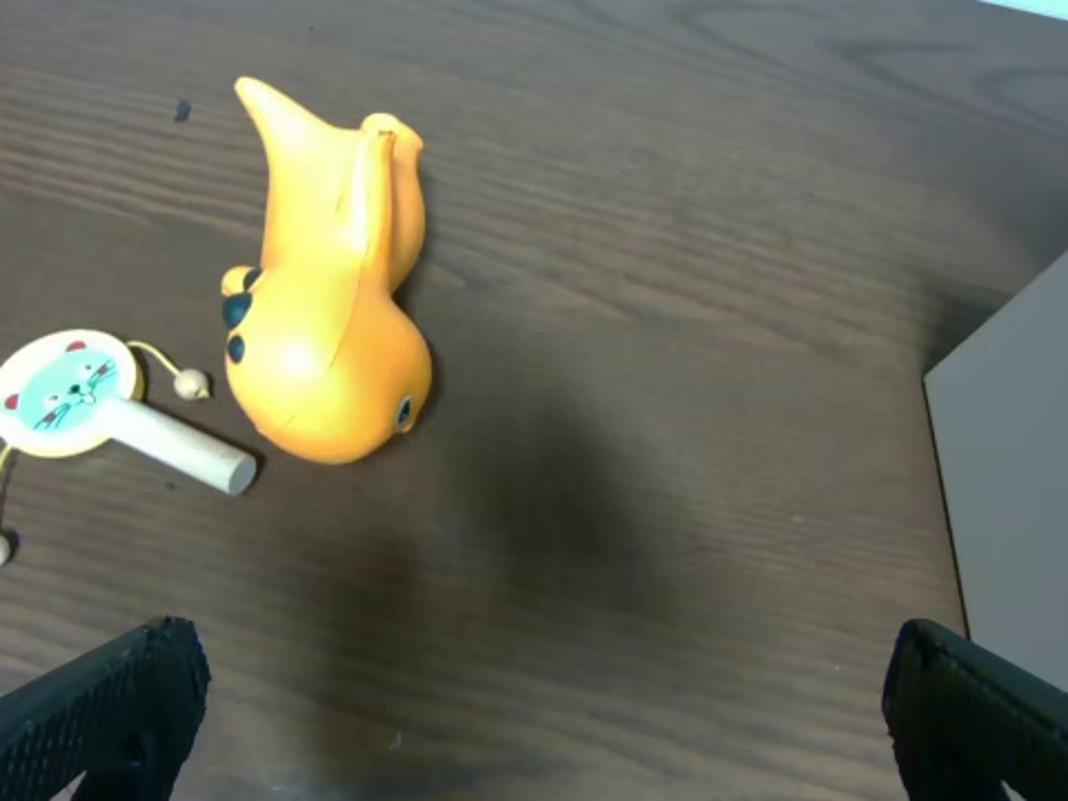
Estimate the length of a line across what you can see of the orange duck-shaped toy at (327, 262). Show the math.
Real span ≈ 12.1 cm
Opposite edges: (327, 123), (327, 461)
Apparent span = 461 − 123 = 338 px
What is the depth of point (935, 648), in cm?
8.3
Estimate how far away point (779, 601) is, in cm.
26.8
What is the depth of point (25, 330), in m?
0.277
